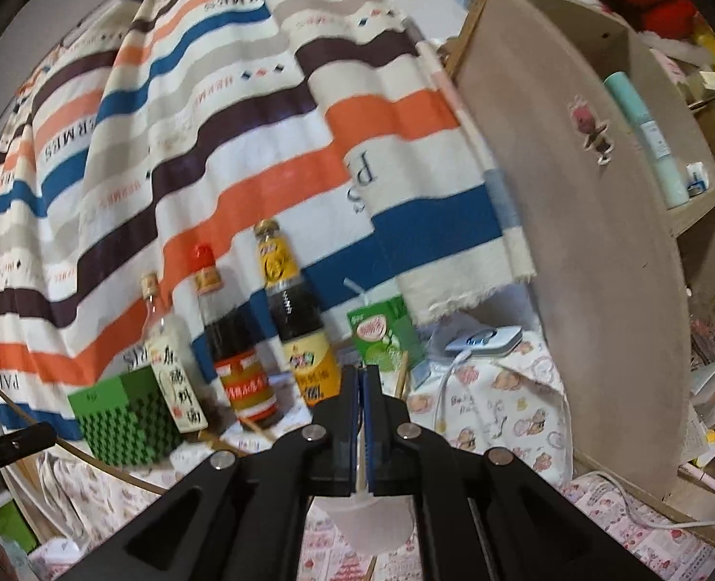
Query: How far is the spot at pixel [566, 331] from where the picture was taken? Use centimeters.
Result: 25.5
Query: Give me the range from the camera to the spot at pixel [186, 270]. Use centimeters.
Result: 36.7
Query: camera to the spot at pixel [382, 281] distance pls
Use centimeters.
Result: 37.9
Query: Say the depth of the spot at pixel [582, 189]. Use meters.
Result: 0.175
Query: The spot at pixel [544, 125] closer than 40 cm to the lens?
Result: yep
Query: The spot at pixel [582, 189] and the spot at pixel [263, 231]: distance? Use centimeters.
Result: 33.6
